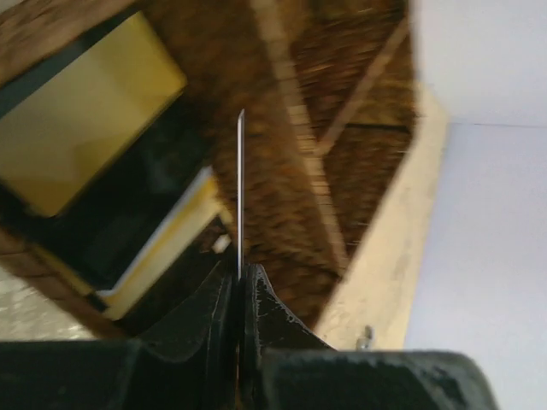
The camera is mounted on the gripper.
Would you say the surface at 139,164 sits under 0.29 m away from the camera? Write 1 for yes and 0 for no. 1
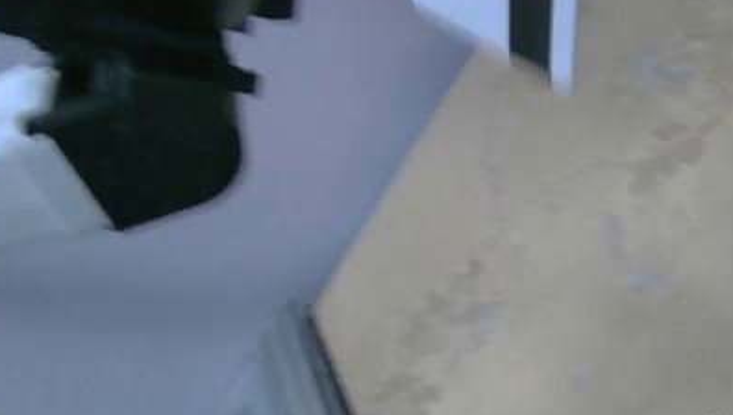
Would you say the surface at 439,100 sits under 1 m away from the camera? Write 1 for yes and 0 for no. 1
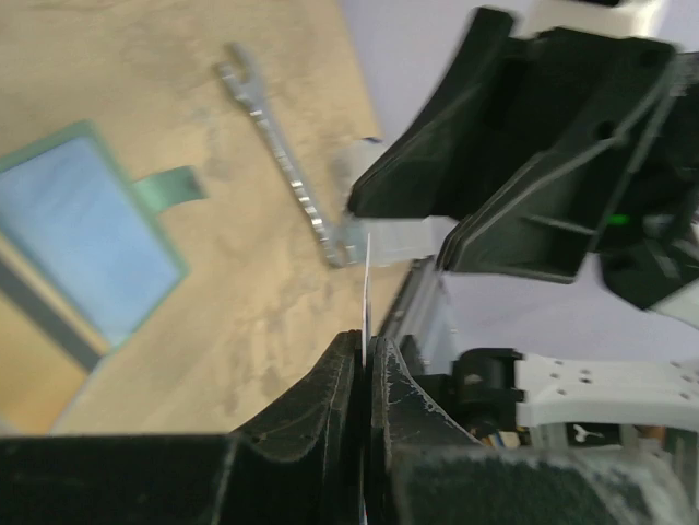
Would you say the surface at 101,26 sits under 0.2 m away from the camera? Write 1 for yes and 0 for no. 0
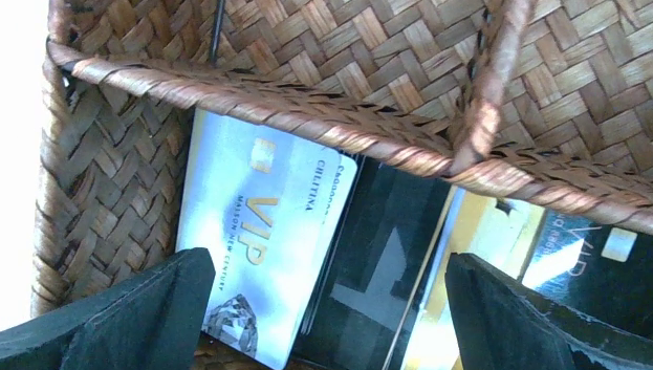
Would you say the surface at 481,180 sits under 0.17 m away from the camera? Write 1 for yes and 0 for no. 1
